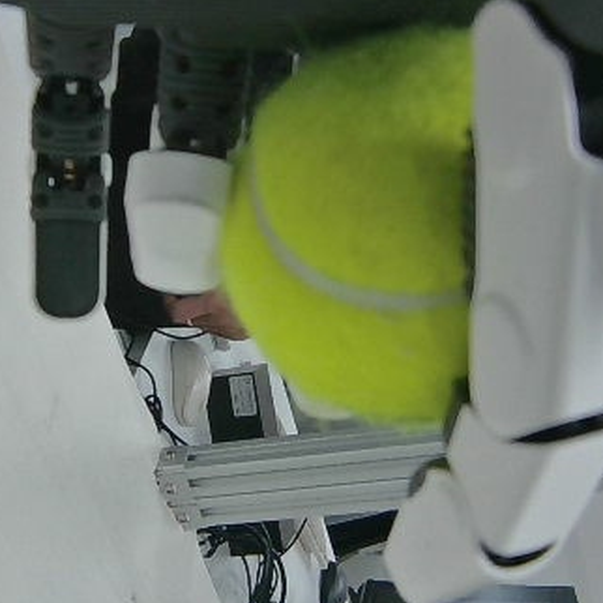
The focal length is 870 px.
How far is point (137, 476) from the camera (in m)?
0.658
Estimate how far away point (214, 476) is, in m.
0.682
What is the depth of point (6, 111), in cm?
55.9
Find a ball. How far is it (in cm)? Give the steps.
Position in the image: (360, 227)
Opposite edges: (343, 415), (347, 45)
Size in pixels = sqrt((347 - 343)**2 + (415 - 45)**2) = 370 px
Physical size ~ 4.9 cm
Distance from the camera = focal length * physical size / size in pixels = 870 * 4.9 / 370 = 11.5 cm
